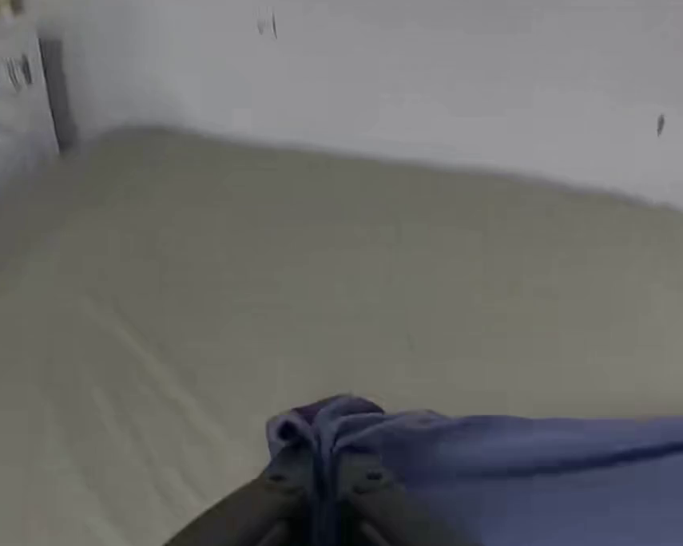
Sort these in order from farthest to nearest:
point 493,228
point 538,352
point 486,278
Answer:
1. point 493,228
2. point 486,278
3. point 538,352

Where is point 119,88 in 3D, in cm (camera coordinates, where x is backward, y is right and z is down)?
(-106.9, -60.1, -50.2)

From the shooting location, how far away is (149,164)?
2.935 feet

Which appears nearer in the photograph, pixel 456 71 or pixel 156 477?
pixel 156 477

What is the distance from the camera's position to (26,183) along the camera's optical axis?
808 mm

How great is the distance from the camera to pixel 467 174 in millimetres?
965

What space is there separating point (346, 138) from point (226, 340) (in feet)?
2.316

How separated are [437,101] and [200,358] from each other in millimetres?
792

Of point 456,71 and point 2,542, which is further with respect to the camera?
point 456,71

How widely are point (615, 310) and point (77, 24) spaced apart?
4.567 ft

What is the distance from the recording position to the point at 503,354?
0.517 metres

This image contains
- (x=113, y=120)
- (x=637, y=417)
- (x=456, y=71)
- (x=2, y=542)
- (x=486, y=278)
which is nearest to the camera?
(x=2, y=542)

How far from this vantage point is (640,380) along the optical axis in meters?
0.486

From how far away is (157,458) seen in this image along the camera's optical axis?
37.9cm

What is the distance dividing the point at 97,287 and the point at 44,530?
341mm

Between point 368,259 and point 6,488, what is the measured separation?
53.9cm

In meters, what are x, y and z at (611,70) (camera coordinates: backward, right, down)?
(-0.857, 0.623, -0.460)

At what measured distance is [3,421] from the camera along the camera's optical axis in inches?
14.90

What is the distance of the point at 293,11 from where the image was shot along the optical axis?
91.0 cm

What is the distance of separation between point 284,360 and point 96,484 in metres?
0.237

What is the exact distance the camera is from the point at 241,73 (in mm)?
1012

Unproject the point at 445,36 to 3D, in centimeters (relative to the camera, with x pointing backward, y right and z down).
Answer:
(-89.2, 23.1, -51.8)

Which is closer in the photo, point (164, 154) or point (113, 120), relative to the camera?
point (164, 154)
